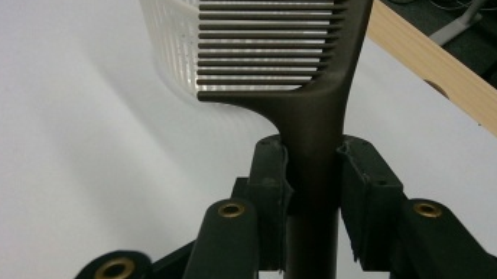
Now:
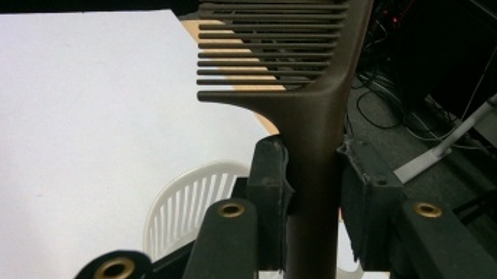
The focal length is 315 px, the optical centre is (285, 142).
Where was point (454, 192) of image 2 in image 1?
[484, 59]
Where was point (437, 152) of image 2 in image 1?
[464, 19]
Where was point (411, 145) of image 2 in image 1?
[435, 17]
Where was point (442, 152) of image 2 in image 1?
[470, 18]
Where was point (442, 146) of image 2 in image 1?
[470, 11]
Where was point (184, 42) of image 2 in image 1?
out of view
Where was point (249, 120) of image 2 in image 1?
out of view
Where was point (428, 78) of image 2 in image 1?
out of view
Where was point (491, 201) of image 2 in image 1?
out of view
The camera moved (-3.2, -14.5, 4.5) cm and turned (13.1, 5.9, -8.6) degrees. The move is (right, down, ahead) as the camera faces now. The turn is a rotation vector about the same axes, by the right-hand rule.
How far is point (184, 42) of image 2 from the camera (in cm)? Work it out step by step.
In image 1: out of view, so can't triangulate
Depth ≈ 44.2 cm
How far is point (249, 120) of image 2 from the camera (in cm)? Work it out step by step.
In image 1: out of view, so can't triangulate
Depth ≈ 38.6 cm
